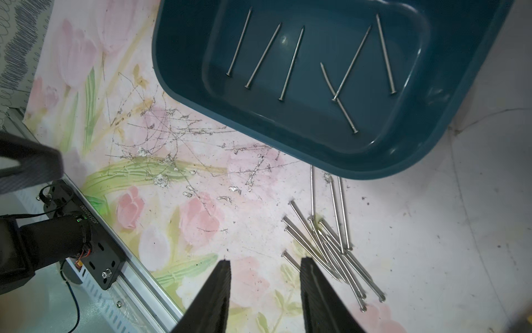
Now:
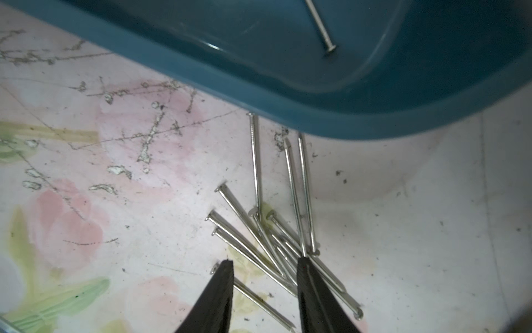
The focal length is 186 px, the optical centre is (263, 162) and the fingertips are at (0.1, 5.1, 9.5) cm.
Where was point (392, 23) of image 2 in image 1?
[390, 119]
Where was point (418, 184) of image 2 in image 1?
[417, 209]
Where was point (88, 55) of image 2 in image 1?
[229, 131]
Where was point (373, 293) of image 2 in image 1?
[392, 284]
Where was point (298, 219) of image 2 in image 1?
[338, 226]
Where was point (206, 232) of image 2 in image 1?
[280, 229]
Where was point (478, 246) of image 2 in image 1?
[469, 256]
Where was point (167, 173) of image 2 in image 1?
[261, 192]
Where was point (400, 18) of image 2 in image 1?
[394, 117]
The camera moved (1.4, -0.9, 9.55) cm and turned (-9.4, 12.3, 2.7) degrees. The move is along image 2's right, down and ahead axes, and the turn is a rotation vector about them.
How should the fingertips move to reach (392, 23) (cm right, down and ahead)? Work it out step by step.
Match in image 1: (390, 119)
Lens distortion: small
Corrected for the turn = (390, 119) rotated by (9.4, -12.3, -2.7) degrees = (340, 87)
Disparity in y = 87 − 23 = 64 px
Pixels from centre = 87 − 162 = -75 px
Depth = (focal length × move down − pixels from centre × move ahead) / disparity = (186 × (-0.9) − (-75) × 9.55) / 64 = (-167.4 − (-716.25)) / 64 = 548.85 / 64 = 8.6 cm
Right of the camera ≈ 5.9 cm
Down from the camera ≈ -6.0 cm
From the fingertips = (right, down, depth) − fingertips = (5.9, -6.0, 8.6) − (0.1, 5.1, 9.5) = (5.8, -11.1, -0.9) cm
Between the fingers? no
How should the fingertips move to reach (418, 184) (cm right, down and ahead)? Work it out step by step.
Match in image 1: (417, 209)
Lens distortion: small
Corrected for the turn = (417, 209) rotated by (9.4, -12.3, -2.7) degrees = (358, 168)
Disparity in x = 358 − 418 = -60 px
Pixels from centre = 358 − 263 = 95 px
Depth = (focal length × move right − pixels from centre × move ahead) / disparity = (186 × 1.4 − 95 × 9.55) / (-60) = (260.4 − 907.25) / (-60) = -646.85 / (-60) = 10.8 cm
Right of the camera = (x − centre x) × depth / focal length = (418 − 263) × 10.8 / 186 = 9.0 cm
Down from the camera = (y − centre y) × depth / focal length = (184 − 162) × 10.8 / 186 = 1.3 cm
From the fingertips = (right, down, depth) − fingertips = (9.0, 1.3, 10.8) − (0.1, 5.1, 9.5) = (8.9, -3.8, 1.3) cm
Between the fingers? no
